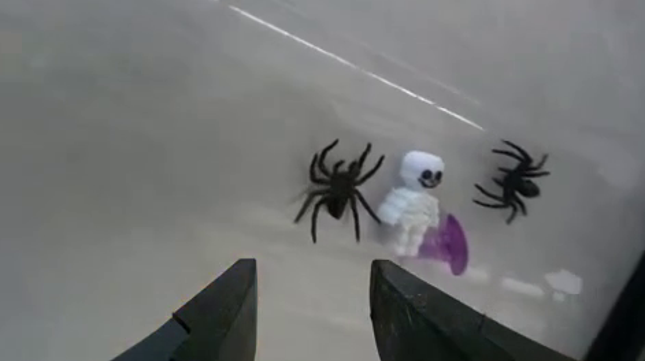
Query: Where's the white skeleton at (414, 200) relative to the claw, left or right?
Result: Right for the white skeleton at (414, 200).
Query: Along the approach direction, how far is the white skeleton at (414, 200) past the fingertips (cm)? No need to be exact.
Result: 5 centimeters from the fingertips.
